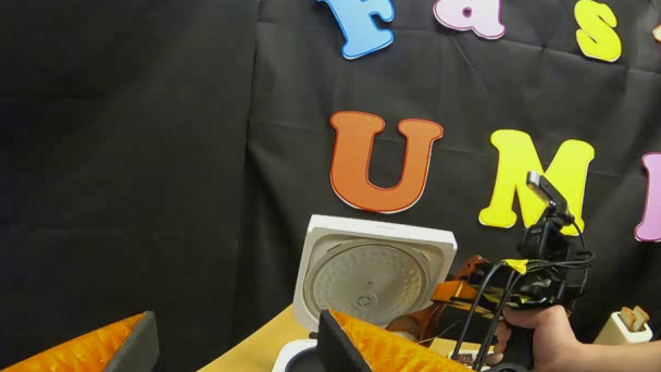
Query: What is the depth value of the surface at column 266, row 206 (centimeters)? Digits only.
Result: 102.6
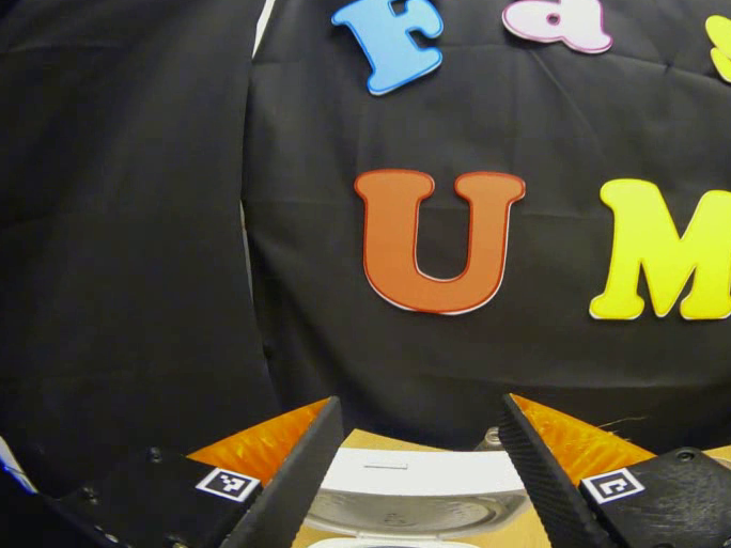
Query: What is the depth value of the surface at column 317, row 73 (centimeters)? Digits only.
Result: 62.1
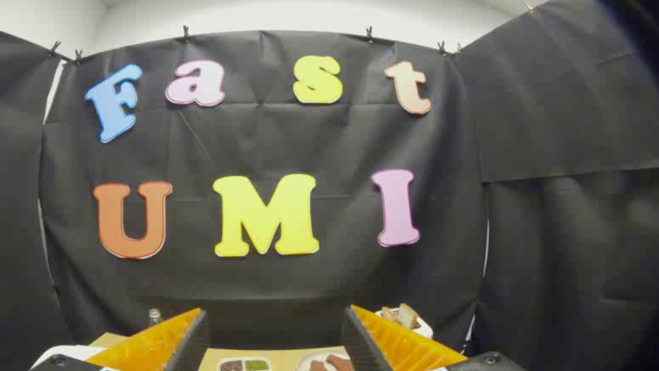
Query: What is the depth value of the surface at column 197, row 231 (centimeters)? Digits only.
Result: 84.0
